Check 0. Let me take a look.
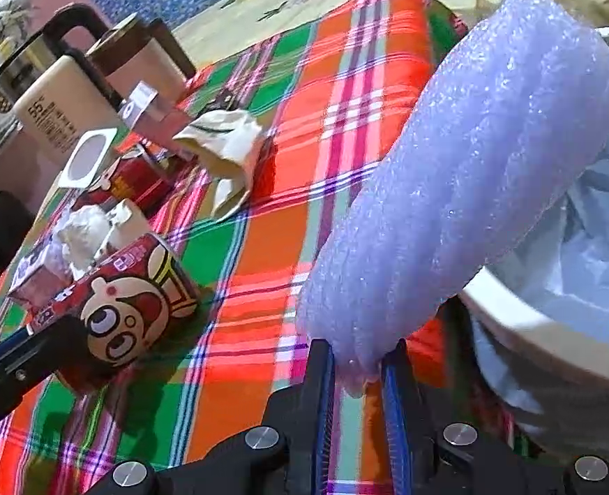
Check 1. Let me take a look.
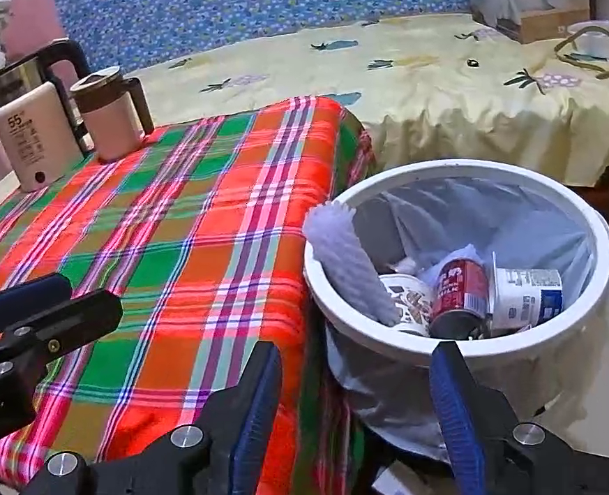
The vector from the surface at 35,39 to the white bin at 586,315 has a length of 1977 mm.
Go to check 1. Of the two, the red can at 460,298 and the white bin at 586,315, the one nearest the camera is the white bin.
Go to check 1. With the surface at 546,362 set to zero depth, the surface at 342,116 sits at 379 mm.
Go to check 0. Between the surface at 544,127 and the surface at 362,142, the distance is 194 mm.
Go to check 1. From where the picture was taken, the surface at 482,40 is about 1132 mm away.
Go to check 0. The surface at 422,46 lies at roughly 324 mm from the camera.
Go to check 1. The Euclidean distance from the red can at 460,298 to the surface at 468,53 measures 909 mm.
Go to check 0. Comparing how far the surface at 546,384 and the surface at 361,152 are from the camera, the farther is the surface at 361,152.
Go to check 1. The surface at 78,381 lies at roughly 275 mm from the camera.
